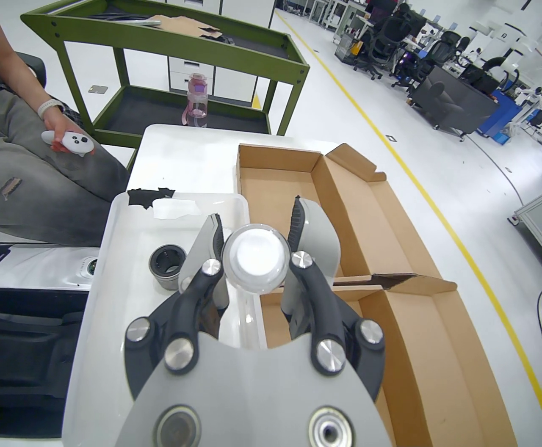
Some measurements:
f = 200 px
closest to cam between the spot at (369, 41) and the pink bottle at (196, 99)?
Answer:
The pink bottle at (196, 99)
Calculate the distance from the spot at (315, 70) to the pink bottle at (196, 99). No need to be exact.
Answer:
2964 mm
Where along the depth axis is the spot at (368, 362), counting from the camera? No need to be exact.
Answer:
61 mm
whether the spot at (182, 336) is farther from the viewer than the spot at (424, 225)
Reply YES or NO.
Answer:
NO
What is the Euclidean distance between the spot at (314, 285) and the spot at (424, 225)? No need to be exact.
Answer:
1866 mm
